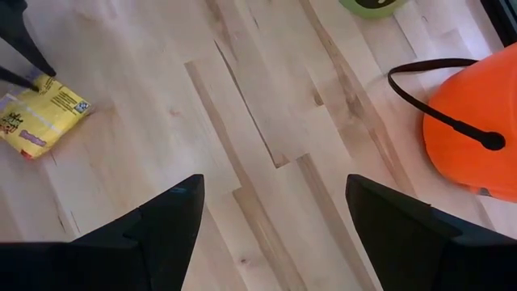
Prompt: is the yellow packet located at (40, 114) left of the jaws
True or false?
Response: True

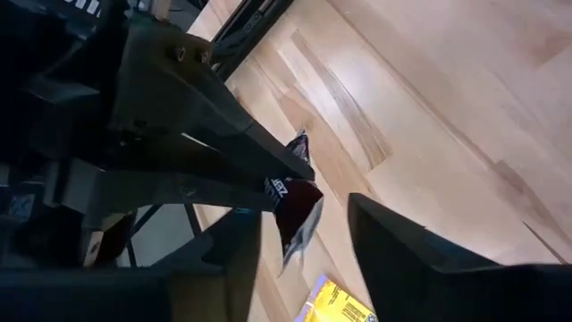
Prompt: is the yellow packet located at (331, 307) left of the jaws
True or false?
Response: False

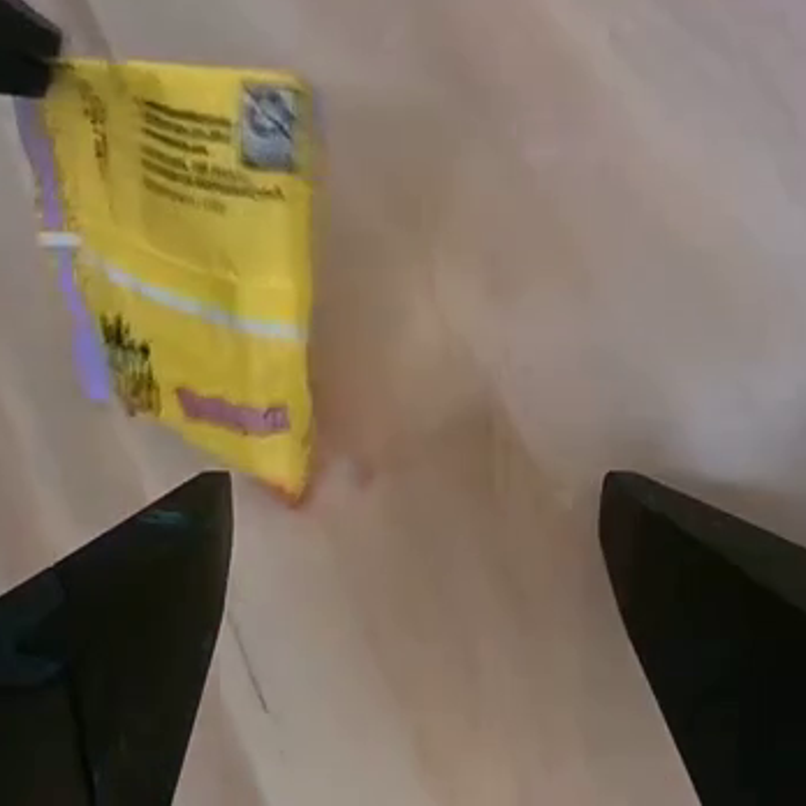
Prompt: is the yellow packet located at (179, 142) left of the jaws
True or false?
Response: True

